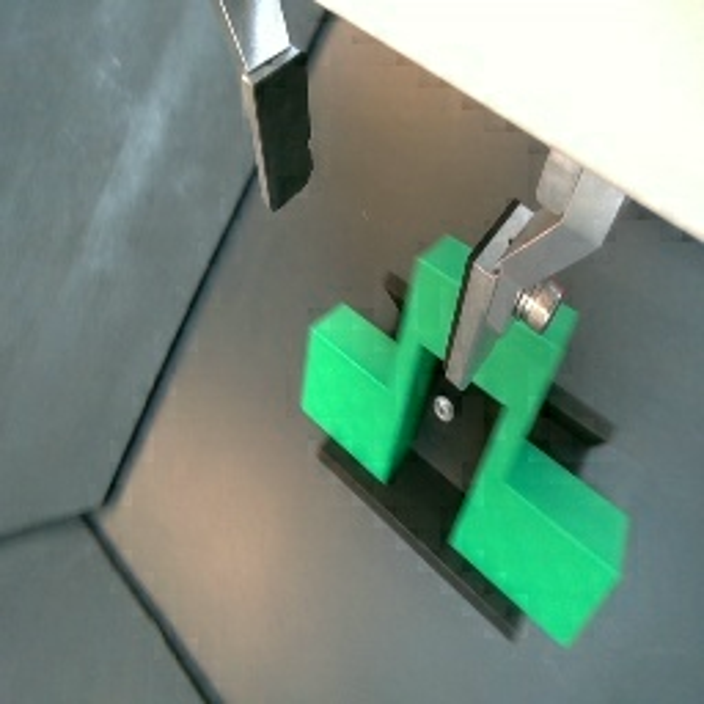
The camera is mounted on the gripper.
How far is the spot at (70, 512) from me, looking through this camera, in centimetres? About 32.1 cm.
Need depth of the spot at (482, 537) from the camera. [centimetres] About 20.4 cm.
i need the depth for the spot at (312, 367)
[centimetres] About 23.9 cm.
